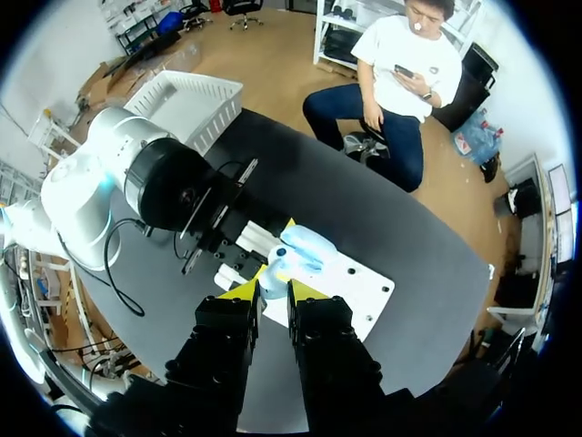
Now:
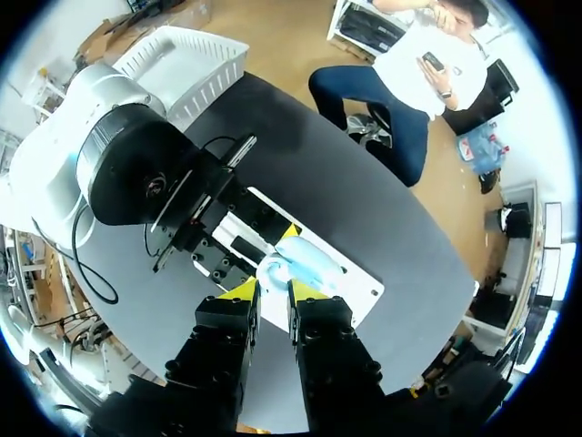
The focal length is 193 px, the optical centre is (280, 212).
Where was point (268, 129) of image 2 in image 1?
[268, 155]
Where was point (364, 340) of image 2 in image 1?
[384, 339]
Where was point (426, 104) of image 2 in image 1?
[412, 108]
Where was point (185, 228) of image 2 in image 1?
[209, 232]
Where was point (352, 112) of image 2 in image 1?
[347, 131]
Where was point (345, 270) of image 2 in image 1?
[352, 271]
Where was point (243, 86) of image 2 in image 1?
[242, 121]
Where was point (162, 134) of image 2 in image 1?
[189, 159]
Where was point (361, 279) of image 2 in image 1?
[369, 277]
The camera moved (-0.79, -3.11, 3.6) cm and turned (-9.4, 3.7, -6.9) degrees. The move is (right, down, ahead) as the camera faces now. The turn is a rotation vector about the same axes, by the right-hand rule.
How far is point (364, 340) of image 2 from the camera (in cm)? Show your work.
In image 1: (384, 339)
Lens distortion: too large to triangulate
Depth by eye ≈ 28.8 cm
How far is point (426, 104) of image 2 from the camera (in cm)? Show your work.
In image 1: (412, 108)
Lens distortion: too large to triangulate
Depth by eye ≈ 56.6 cm
